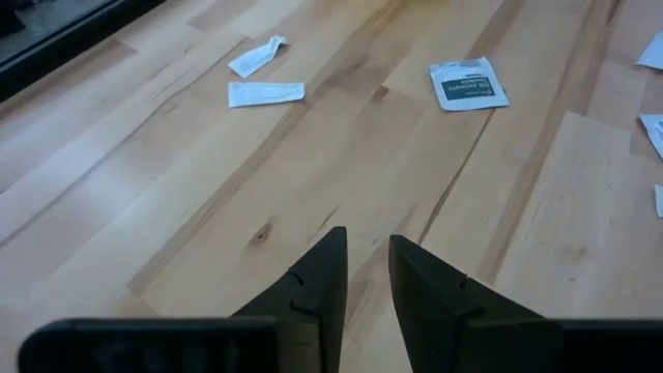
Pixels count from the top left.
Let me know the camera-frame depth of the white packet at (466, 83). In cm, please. ~26.2 centimeters
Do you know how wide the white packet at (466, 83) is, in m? ~0.050 meters
